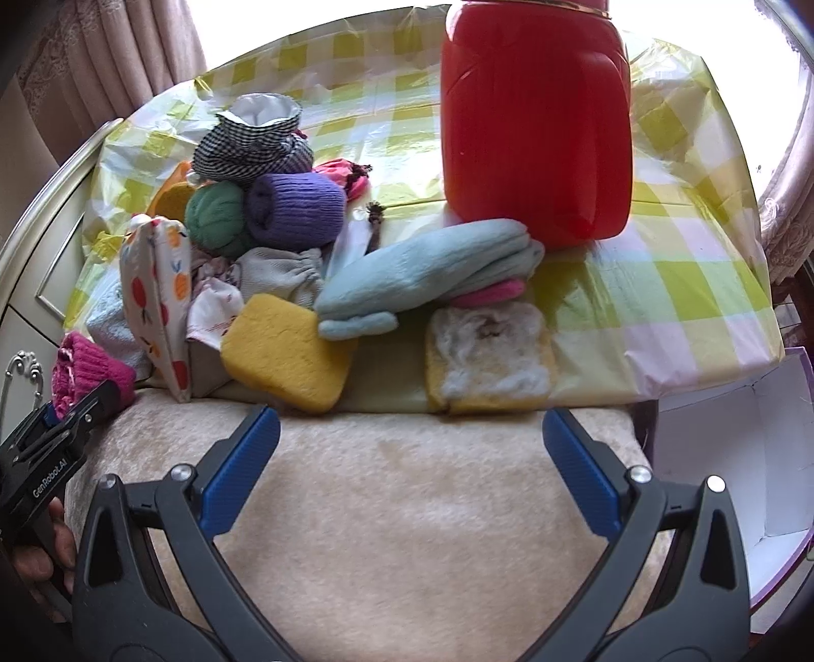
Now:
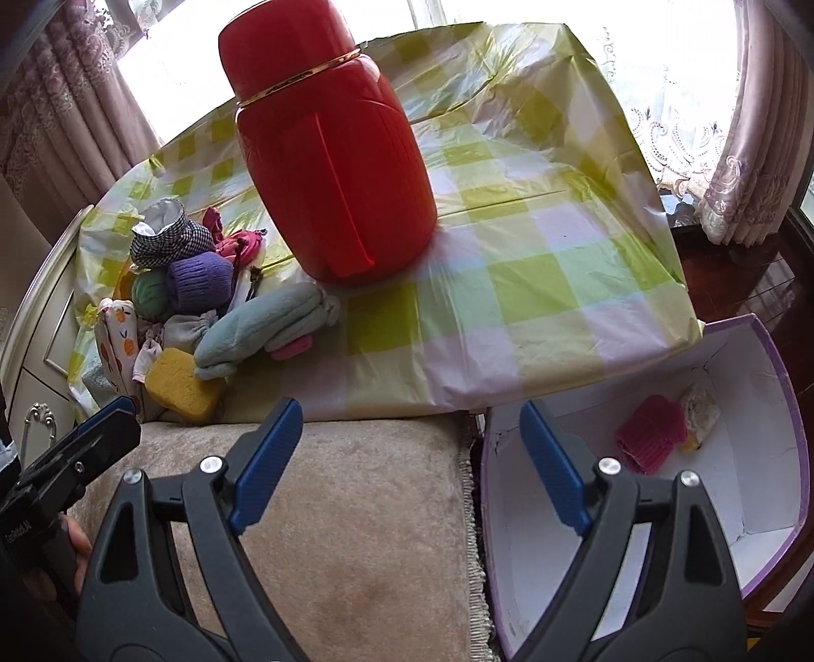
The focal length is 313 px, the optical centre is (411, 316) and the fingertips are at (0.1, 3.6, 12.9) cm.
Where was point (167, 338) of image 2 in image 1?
[251, 279]
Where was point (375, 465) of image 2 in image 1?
[624, 457]
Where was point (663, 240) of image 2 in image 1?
[762, 271]
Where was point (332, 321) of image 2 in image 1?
[532, 271]
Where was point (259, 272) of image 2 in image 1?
[382, 211]
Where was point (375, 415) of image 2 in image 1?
[580, 403]
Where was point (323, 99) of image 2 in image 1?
[594, 38]
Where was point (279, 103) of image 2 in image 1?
[554, 20]
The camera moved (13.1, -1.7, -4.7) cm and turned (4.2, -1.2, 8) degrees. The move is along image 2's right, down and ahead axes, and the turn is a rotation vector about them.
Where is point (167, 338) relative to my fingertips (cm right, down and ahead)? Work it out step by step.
Same point in image 1: (251, 279)
Lens distortion: too large to triangulate
Depth ≈ 22.7 cm
Right of the camera ≈ -22.9 cm
Down from the camera ≈ 2.1 cm
Offset = (right, down, depth) − fingertips = (-22.9, 2.1, 22.7) − (0.1, 3.6, 12.9) = (-23.0, -1.5, 9.8) cm
Between the fingers? no
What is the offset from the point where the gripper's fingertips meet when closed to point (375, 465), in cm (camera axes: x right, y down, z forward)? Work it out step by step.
Same point in image 1: (624, 457)
Lens distortion: too large to triangulate
Depth ≈ 15.2 cm
Right of the camera ≈ -1.9 cm
Down from the camera ≈ 7.9 cm
Offset = (right, down, depth) − fingertips = (-1.9, 7.9, 15.2) − (0.1, 3.6, 12.9) = (-2.0, 4.3, 2.3) cm
Between the fingers? no
